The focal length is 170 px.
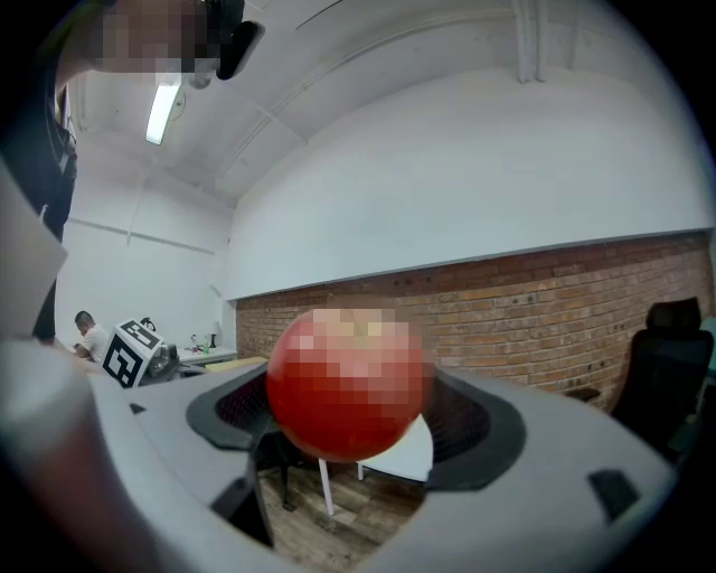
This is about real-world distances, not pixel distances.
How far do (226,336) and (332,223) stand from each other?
2162mm

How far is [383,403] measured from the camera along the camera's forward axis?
0.053 meters

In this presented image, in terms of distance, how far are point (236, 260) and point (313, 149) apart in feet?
5.184

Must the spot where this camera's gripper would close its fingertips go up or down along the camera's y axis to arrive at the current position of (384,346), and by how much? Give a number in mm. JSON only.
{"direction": "up", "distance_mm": 27}

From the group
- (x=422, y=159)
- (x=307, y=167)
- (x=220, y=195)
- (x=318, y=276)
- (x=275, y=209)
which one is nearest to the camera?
(x=422, y=159)

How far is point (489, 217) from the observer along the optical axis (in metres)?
0.615

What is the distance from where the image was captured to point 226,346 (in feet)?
6.347

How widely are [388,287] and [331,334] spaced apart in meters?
0.953

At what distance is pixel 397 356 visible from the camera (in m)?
0.065

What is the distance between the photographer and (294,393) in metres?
0.055

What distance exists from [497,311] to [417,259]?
47.8 cm

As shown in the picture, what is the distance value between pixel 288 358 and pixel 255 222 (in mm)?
2108

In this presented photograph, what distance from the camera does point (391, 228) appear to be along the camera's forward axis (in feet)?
2.847

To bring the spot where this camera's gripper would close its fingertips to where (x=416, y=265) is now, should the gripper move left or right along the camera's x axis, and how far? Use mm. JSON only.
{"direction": "right", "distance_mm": 314}

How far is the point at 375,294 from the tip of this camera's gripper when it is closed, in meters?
0.941

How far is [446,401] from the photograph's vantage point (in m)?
0.061

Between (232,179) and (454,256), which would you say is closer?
(454,256)

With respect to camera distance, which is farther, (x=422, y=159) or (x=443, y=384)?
(x=422, y=159)

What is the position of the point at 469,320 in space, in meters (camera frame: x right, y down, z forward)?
(0.582, 0.186, 0.740)

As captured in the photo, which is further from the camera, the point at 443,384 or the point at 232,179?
the point at 232,179

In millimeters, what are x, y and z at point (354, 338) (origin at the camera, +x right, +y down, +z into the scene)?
(0, 22, 67)

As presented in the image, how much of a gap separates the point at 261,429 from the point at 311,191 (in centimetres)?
145.8

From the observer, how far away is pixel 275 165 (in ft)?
5.467

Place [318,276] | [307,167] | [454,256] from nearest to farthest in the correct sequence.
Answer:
[454,256] → [318,276] → [307,167]

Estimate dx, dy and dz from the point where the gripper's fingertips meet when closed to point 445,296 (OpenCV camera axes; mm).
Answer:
(490, 12, 710)

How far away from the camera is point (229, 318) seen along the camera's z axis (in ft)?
6.691

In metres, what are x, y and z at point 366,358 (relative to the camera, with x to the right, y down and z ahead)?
(0.005, 0.028, 0.061)
